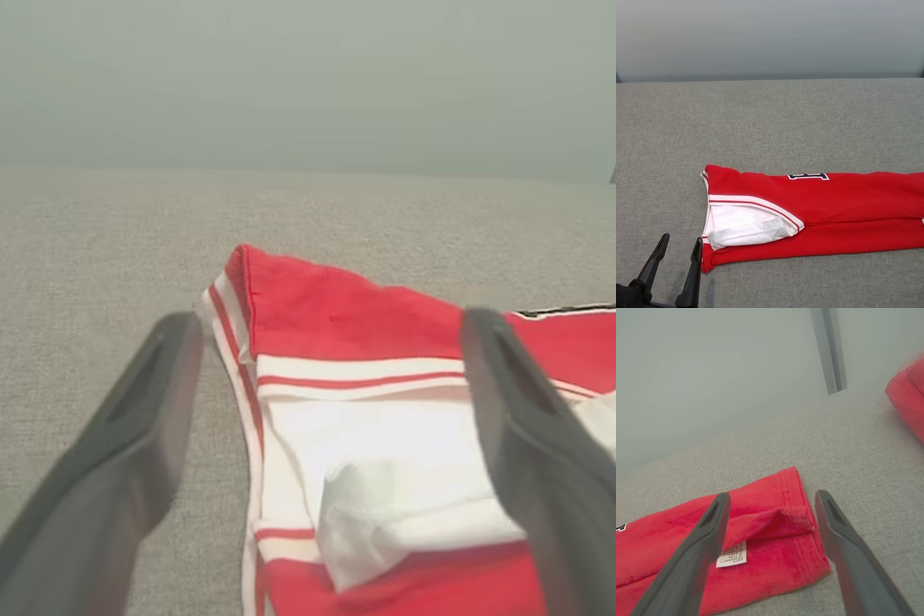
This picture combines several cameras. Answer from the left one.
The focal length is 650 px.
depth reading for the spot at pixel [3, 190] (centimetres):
40.8
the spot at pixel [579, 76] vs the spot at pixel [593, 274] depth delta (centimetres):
41.5
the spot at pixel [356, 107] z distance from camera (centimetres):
77.4
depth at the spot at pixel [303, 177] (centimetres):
46.9
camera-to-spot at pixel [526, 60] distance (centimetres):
76.4
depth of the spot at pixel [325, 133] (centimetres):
79.0
